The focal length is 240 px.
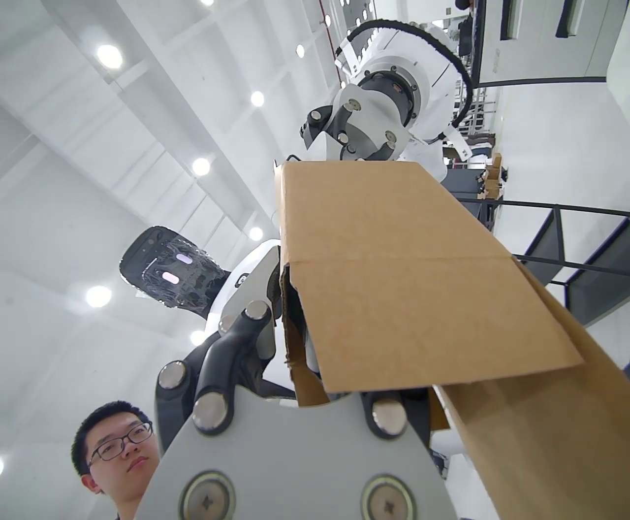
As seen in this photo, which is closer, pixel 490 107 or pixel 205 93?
pixel 205 93

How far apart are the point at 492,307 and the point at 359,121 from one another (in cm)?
16.0

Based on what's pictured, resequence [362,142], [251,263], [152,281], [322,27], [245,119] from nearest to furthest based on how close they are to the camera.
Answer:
1. [362,142]
2. [251,263]
3. [152,281]
4. [245,119]
5. [322,27]

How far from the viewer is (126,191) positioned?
9.831ft

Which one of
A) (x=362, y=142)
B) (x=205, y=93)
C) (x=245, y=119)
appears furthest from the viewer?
(x=245, y=119)

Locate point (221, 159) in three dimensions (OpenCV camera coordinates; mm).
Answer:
(-1359, -1574, 3942)

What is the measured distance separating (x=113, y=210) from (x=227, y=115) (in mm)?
2338

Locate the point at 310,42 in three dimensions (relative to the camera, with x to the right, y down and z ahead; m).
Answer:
(0.188, -4.604, 4.904)

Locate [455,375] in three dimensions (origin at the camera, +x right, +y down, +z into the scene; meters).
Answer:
(0.042, 0.033, 0.062)

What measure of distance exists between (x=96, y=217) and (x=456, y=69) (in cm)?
374.7

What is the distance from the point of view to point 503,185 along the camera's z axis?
358.0cm

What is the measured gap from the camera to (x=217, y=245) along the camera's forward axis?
4129 mm

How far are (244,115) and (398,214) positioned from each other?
16.009 ft

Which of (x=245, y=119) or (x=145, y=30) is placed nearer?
(x=145, y=30)

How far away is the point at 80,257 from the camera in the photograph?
2.760 m

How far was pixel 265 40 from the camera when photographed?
14.197 feet

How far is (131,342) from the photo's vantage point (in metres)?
3.288

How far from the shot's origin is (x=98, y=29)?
8.501 ft

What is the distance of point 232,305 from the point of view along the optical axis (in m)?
0.099

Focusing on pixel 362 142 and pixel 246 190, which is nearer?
pixel 362 142

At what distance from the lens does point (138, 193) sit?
309.7 cm

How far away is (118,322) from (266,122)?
4.139 metres

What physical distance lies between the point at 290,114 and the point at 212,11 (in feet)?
6.795
